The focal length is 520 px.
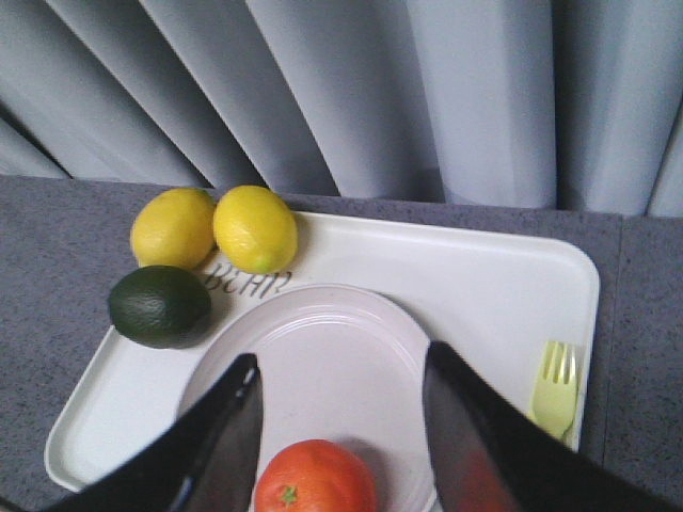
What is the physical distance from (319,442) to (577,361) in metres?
0.16

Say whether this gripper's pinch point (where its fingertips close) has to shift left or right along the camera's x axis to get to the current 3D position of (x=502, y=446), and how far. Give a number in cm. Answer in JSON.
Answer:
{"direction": "right", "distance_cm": 2.0}

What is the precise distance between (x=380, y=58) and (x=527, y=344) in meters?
0.22

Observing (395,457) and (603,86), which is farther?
(395,457)

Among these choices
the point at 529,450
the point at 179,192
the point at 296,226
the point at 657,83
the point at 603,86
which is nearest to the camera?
the point at 529,450

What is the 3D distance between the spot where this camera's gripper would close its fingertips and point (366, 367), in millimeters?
263

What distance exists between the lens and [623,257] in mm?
359

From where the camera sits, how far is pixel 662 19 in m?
0.26

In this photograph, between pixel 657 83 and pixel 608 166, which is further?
pixel 608 166

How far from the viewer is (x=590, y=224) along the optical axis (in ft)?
1.25

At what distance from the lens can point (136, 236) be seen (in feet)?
1.47

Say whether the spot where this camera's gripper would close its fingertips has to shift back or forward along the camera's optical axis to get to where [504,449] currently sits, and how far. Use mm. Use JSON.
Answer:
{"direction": "back", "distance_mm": 43}

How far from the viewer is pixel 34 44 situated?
16.81 inches

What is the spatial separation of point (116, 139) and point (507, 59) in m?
0.38

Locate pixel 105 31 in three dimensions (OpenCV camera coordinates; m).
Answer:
(-0.176, -0.161, 0.401)

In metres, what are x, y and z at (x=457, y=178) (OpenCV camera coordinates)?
(0.095, -0.052, 0.419)

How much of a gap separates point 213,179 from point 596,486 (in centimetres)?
50.7

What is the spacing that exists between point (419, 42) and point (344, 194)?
6.75 inches

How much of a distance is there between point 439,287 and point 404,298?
0.087 feet

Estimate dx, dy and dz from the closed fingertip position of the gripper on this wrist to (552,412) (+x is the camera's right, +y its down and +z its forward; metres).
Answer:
(0.122, 0.067, 0.193)

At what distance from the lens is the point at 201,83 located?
1.391ft

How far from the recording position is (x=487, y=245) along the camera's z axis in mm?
390

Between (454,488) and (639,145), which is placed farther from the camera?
(639,145)

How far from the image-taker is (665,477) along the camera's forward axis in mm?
286

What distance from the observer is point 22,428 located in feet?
1.47

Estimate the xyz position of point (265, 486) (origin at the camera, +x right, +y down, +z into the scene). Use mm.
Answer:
(-41, 136, 295)

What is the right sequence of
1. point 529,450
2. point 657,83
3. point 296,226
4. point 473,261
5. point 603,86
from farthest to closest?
1. point 296,226
2. point 473,261
3. point 603,86
4. point 657,83
5. point 529,450
